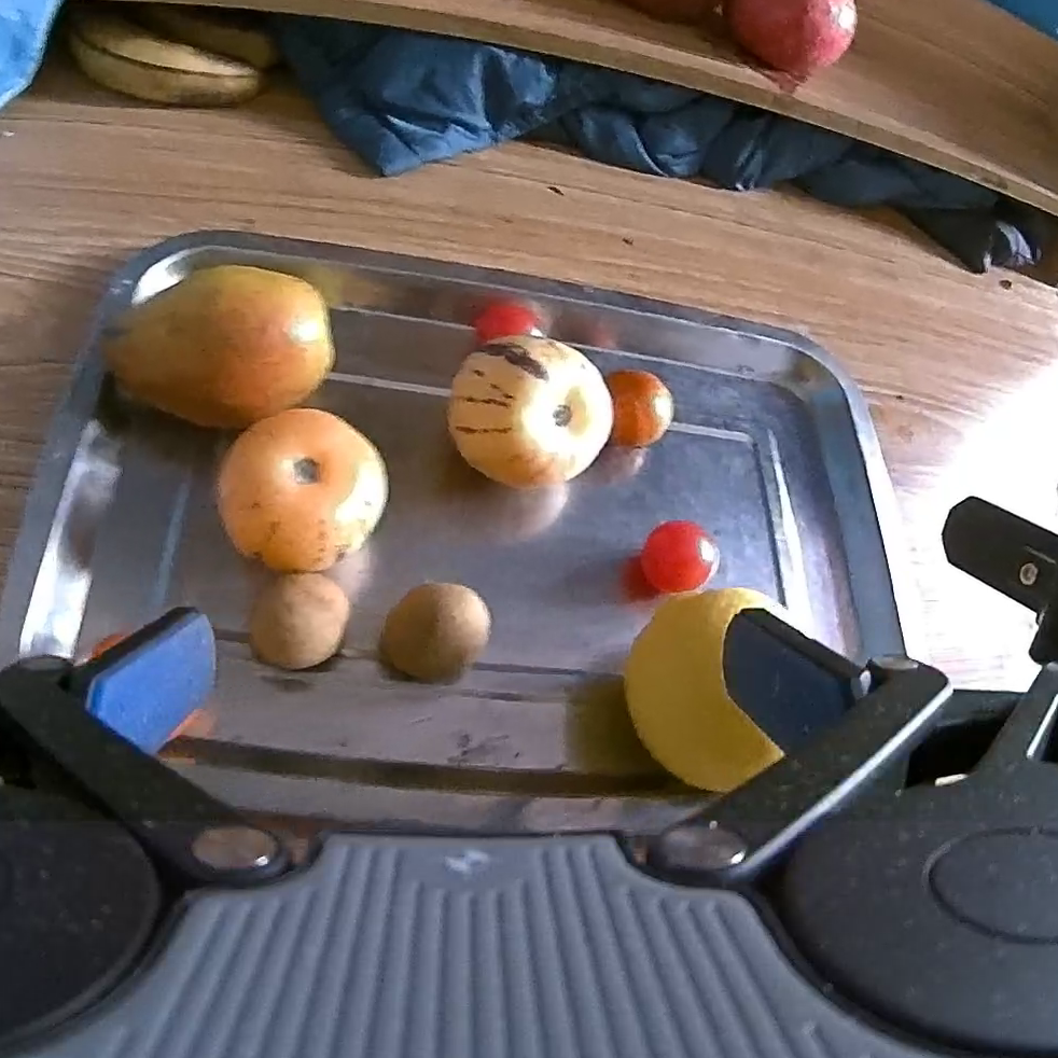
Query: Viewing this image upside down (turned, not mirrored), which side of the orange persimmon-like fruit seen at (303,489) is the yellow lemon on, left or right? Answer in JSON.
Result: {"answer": "left"}
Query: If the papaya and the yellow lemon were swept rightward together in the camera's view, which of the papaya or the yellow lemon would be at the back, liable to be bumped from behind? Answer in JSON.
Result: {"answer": "the papaya"}
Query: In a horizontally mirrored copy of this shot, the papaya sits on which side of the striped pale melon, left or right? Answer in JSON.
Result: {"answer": "right"}
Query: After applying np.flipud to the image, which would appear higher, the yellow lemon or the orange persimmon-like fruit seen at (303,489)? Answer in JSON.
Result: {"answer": "the yellow lemon"}
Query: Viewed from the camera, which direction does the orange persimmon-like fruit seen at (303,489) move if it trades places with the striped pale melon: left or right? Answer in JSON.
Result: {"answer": "right"}
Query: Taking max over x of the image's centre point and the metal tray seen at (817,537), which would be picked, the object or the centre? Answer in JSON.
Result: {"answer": "the object"}
